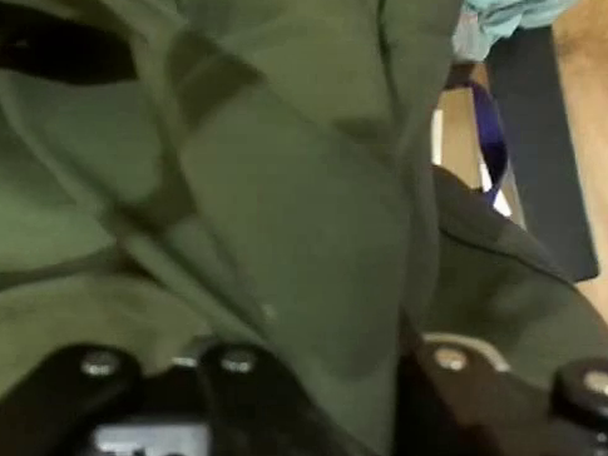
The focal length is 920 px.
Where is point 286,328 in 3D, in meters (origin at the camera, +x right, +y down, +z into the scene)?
(-0.003, 0.015, 0.141)

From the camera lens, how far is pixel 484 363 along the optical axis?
0.134 m

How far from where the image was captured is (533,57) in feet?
3.709

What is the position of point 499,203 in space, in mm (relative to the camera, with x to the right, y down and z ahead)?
(221, -28, 1113)

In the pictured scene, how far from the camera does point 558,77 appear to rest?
114.0 centimetres

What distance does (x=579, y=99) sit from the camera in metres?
1.239

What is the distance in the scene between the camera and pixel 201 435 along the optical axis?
11.5 centimetres

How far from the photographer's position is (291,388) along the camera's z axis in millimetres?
120

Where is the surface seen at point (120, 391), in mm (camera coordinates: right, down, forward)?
(-24, 21, 116)

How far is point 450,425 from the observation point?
11.9 cm

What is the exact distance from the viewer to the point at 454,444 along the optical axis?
0.384 feet

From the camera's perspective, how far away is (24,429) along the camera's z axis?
106mm

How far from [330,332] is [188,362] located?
0.075 ft
